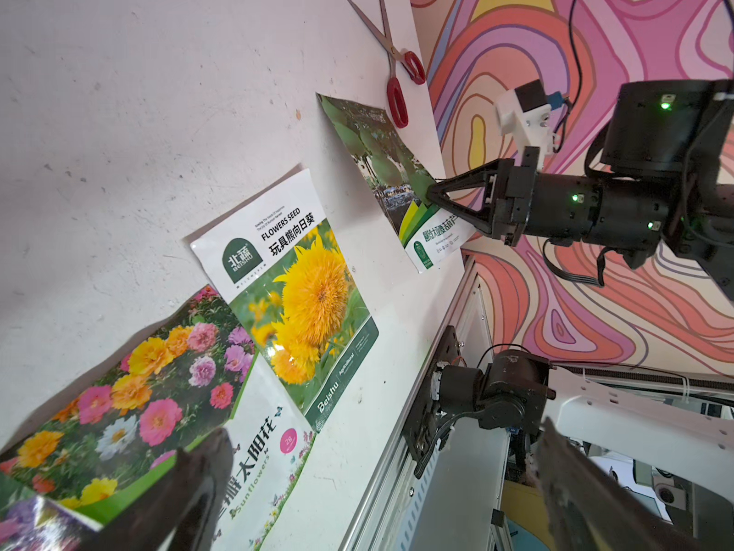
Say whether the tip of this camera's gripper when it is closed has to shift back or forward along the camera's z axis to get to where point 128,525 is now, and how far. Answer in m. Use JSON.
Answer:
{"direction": "back", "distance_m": 0.032}

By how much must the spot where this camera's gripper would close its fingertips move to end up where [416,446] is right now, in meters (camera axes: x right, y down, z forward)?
(0.059, 0.151, 0.291)

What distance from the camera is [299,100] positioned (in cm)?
25.5

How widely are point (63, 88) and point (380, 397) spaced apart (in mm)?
321

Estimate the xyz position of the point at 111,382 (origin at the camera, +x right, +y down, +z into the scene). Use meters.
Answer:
(-0.119, 0.047, 0.150)

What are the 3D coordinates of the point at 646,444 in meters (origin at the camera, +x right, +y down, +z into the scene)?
(0.298, 0.168, 0.317)

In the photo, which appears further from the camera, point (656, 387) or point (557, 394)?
point (656, 387)

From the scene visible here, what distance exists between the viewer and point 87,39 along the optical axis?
0.482 feet

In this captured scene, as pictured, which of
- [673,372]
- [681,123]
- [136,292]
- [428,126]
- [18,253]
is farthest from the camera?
[673,372]

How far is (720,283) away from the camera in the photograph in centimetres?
24.0

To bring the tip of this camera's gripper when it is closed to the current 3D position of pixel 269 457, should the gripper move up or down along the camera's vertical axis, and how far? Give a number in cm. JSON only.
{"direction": "down", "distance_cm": 7.0}

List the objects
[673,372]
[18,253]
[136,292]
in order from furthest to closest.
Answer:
[673,372], [136,292], [18,253]

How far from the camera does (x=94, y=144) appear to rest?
0.148m

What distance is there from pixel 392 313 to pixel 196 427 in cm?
22.8

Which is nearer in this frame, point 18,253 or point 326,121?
point 18,253

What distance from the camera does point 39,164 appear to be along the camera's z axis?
13.4 centimetres

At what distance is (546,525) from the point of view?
2.041 m

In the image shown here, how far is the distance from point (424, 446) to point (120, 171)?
39.5 centimetres

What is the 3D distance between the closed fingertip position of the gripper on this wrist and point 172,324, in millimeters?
136

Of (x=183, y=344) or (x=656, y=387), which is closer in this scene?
(x=183, y=344)

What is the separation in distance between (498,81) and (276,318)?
50.9 centimetres

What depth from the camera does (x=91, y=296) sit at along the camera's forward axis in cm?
14.6

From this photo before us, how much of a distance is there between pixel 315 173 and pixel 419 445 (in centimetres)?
32.7

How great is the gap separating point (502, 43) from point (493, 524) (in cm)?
89.7

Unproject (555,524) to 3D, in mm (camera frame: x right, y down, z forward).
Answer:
(52, 64, 83)

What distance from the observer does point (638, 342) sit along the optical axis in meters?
0.587

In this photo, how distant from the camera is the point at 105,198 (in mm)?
151
